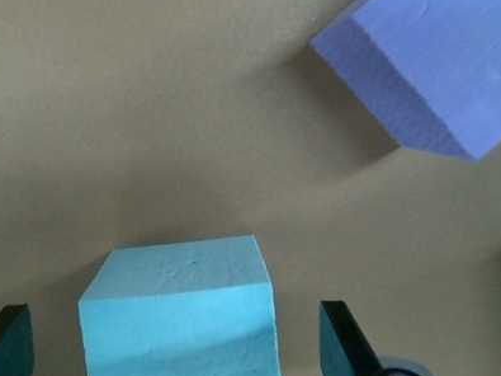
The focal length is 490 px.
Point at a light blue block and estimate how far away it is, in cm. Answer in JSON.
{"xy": [182, 346], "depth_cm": 14.5}
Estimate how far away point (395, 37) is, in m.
0.146
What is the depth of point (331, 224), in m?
0.209
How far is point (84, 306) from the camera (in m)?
0.146
